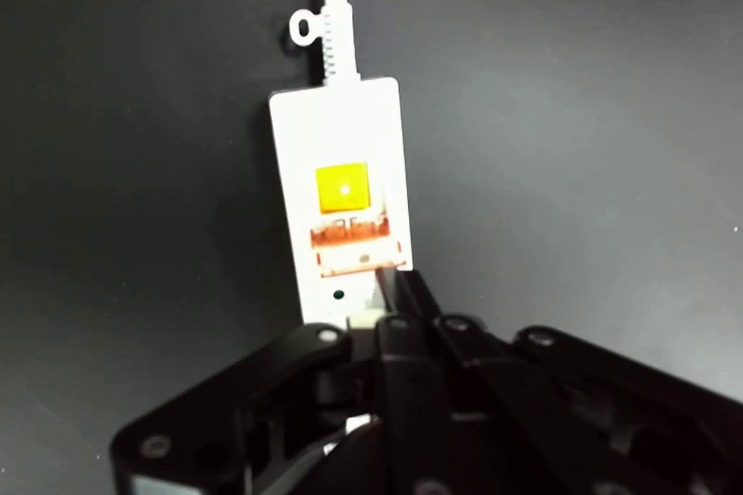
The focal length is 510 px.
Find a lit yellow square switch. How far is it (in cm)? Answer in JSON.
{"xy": [343, 188], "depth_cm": 21.0}
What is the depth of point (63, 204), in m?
0.233
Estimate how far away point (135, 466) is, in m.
0.080
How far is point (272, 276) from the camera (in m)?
0.248
